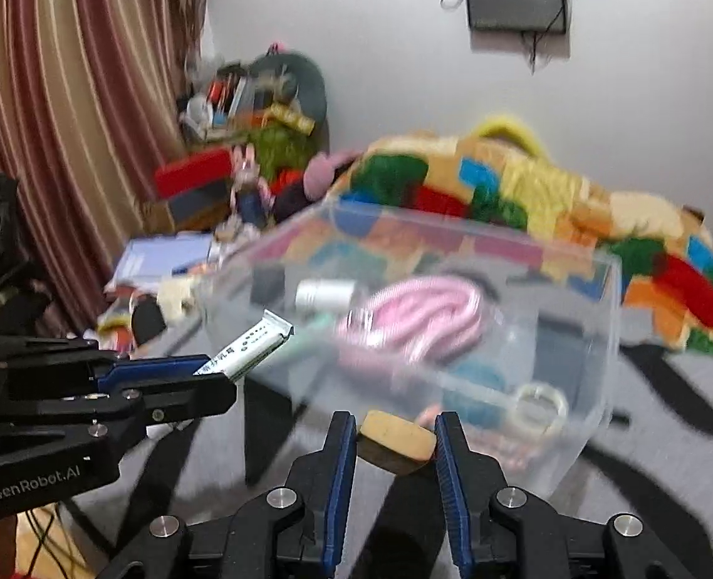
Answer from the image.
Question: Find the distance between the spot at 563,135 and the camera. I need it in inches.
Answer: 54 in.

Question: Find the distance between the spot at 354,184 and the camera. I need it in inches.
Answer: 32 in.

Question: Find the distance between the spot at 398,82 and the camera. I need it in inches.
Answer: 63 in.

